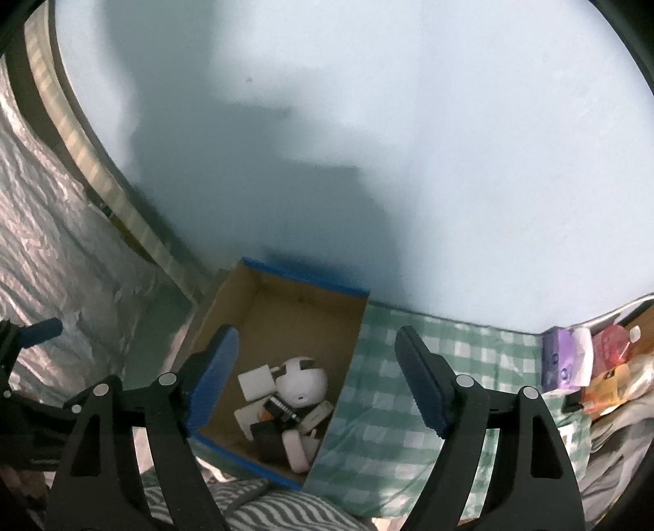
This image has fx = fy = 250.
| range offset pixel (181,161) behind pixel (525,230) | 95 mm |
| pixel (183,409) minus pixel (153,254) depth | -410 mm |
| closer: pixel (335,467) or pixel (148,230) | pixel (335,467) |
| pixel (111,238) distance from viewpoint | 414 mm |
